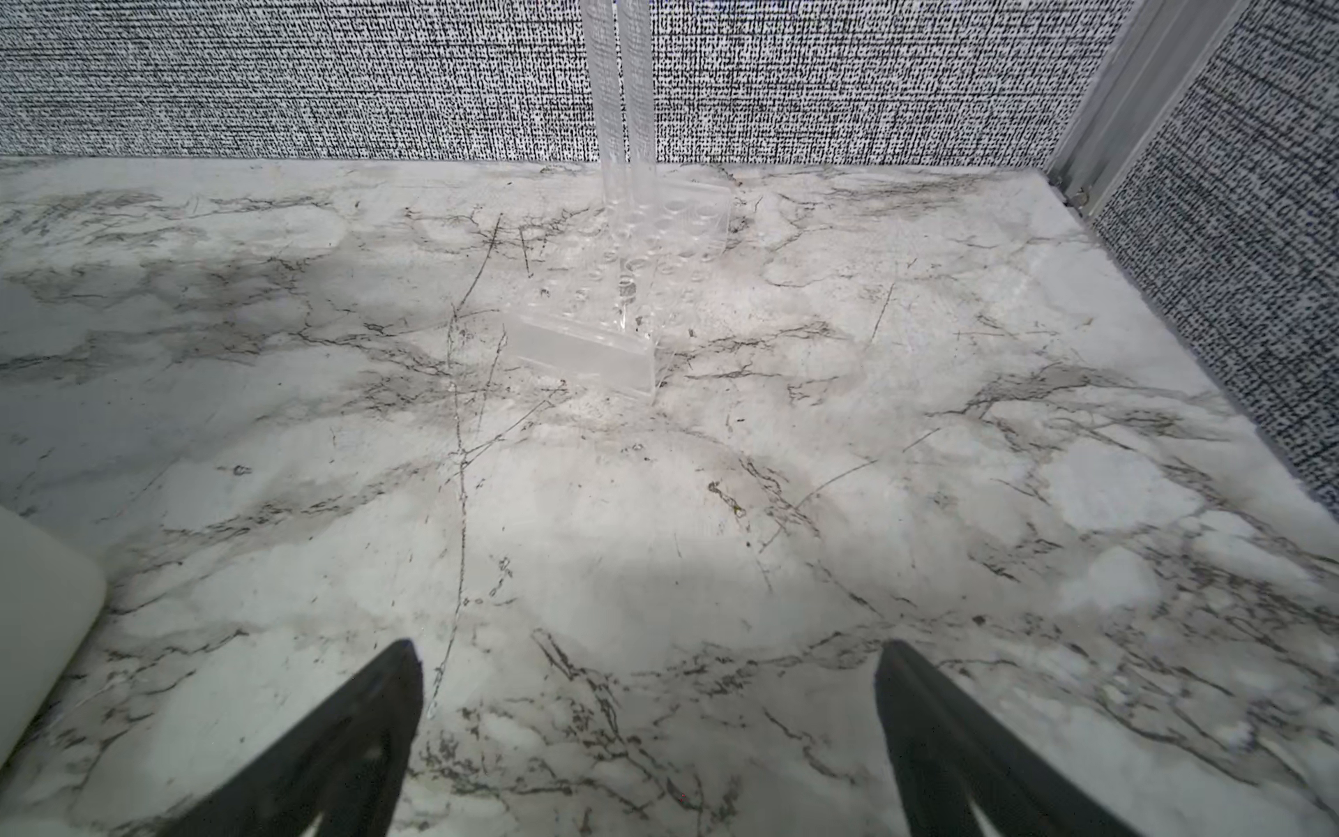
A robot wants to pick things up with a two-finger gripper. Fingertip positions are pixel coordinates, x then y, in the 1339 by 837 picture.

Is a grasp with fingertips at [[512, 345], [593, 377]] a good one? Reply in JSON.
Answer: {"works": false, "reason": "too_narrow"}

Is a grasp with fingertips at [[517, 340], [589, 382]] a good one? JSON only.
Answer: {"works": false, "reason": "too_narrow"}

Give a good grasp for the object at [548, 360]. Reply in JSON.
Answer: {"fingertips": [[501, 404], [600, 326]]}

